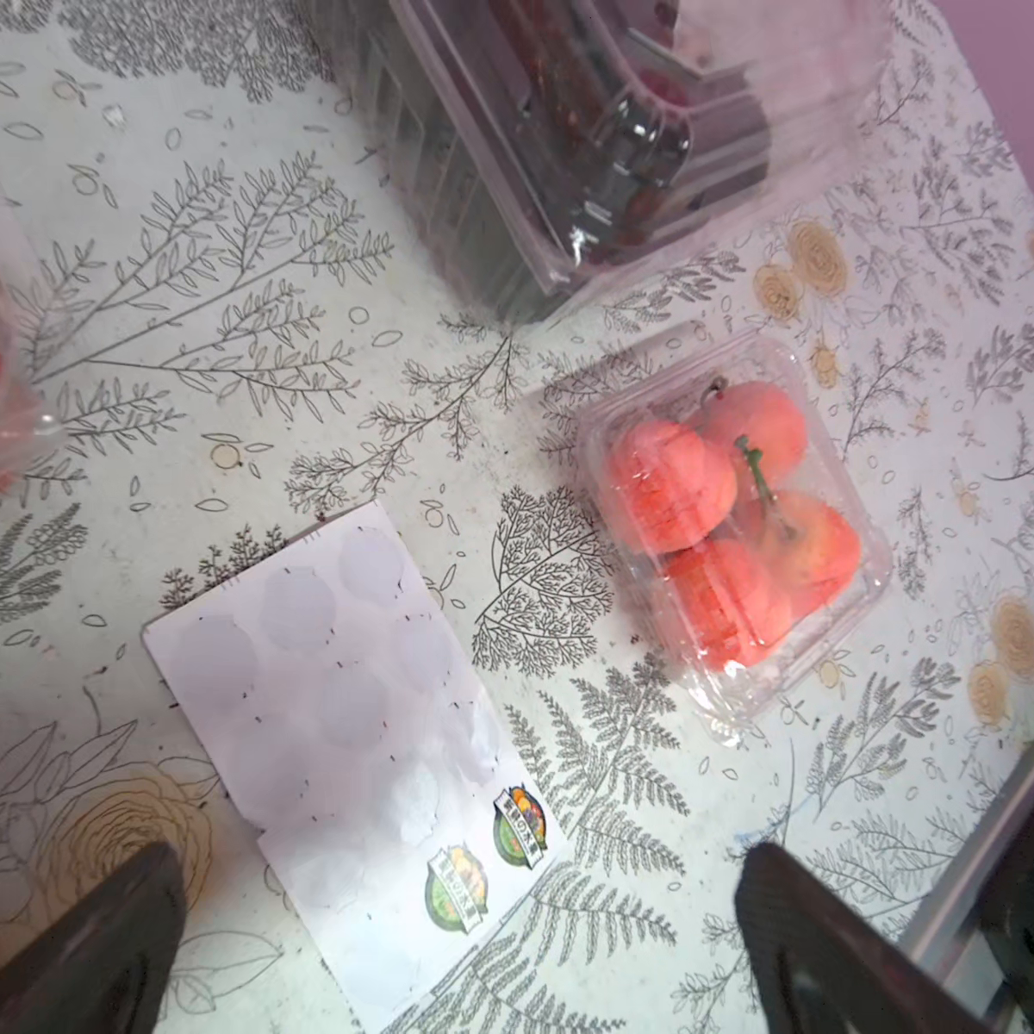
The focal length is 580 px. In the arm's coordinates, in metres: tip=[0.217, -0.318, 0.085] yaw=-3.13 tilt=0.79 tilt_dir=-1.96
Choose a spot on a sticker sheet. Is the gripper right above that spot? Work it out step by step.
Sticker sheet: pixel (319, 673)
Where the gripper would land: (372, 793)
Error right in the image ≈ -0.016 m
Error up in the image ≈ 0.031 m
Image right, in the arm's axes = (cos(yaw), sin(yaw)) = (cos(-3.13), sin(-3.13)) = (-1.000, -0.012)
Image up, in the arm's axes = (-sin(yaw), cos(yaw)) = (0.012, -1.000)
Move = error right · image right + error up · image up = -0.016 · (-1.000, -0.012) + 0.031 · (0.012, -1.000) = (0.016, -0.031) m
Target = tip + move = (0.217, -0.318) + (0.016, -0.031) = (0.233, -0.349) m
Length of the move = √(0.016² + (-0.031)²) = 0.035 m
Lined up (within 0.02 m)? 0.035 ≥ 0.02, so no
